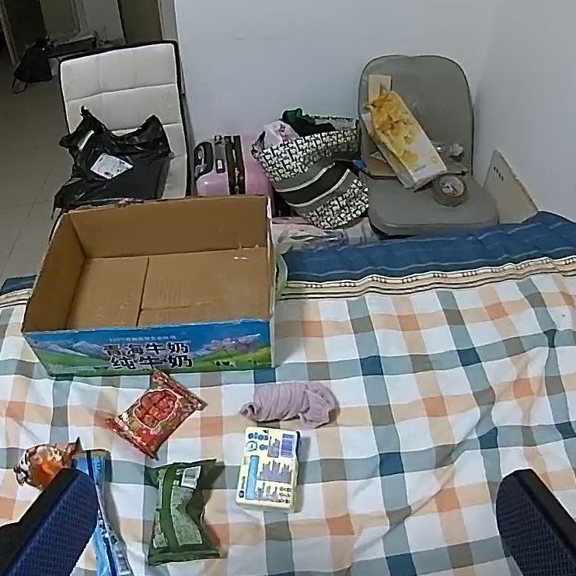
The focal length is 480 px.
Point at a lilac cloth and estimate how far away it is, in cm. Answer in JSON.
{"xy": [293, 404], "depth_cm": 60.8}
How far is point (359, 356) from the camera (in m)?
0.66
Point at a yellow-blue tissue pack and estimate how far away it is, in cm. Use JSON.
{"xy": [271, 469], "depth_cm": 52.5}
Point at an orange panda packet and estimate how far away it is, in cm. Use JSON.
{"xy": [44, 462], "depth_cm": 51.7}
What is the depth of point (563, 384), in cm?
63.2
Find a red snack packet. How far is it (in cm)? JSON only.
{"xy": [155, 412], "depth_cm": 59.2}
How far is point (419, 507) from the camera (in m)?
0.54
